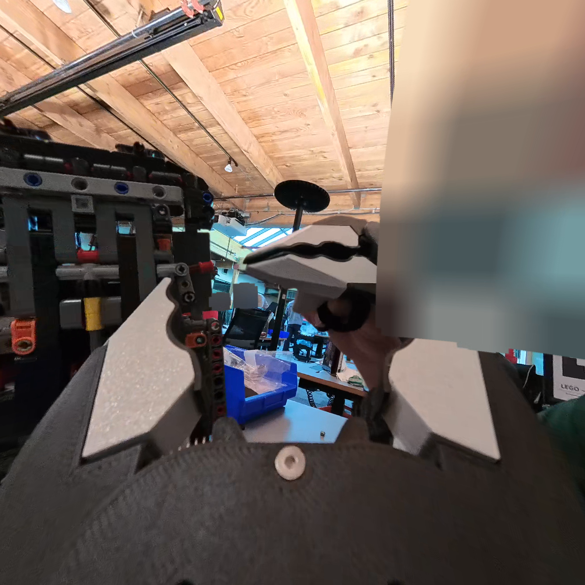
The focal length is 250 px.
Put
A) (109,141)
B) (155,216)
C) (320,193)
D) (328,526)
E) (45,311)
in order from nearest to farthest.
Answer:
(328,526) < (45,311) < (155,216) < (320,193) < (109,141)

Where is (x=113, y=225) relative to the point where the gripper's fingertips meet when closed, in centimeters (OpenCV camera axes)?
(-8.9, -1.8, -3.0)

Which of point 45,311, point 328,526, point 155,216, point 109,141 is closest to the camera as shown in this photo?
point 328,526

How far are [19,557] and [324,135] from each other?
3.84 meters

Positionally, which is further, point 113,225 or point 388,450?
point 113,225

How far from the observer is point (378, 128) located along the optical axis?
2.96 m

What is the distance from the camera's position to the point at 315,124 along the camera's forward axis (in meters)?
3.06

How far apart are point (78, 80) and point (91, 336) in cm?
381.7

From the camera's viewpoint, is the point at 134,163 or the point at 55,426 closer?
the point at 55,426

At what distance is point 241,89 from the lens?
2758 millimetres

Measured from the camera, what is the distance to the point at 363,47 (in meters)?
2.16

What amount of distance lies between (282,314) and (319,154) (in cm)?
288.9

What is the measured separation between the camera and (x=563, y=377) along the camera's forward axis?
0.73 m

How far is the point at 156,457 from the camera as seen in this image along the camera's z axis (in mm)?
60

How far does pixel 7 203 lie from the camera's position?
105 millimetres

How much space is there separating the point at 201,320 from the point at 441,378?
0.398 ft

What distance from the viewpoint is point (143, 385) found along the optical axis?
0.07 metres

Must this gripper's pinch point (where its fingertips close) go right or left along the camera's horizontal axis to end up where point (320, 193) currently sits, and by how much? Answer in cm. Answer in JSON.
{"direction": "right", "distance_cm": 18.7}

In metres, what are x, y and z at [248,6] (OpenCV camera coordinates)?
(-0.361, -2.328, 1.996)

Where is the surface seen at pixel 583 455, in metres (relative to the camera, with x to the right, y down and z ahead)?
(0.252, 0.140, 0.212)

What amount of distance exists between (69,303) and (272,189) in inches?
198.99

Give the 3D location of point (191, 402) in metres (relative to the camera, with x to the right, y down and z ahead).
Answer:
(-0.028, 0.031, 0.068)

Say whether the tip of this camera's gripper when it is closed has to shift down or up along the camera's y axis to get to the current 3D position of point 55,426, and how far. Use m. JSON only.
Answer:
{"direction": "down", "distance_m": 0.048}

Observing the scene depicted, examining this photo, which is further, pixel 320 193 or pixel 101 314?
pixel 320 193

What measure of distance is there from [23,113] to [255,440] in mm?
6068

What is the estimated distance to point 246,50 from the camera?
2331 mm

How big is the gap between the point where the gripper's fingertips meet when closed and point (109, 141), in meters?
5.46
